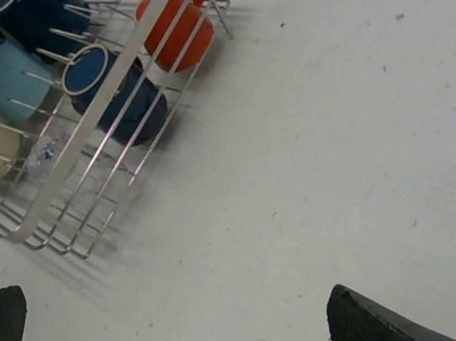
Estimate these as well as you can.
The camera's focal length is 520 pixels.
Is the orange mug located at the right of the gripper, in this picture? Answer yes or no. Yes.
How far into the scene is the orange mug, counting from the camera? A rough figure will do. 0.45m.
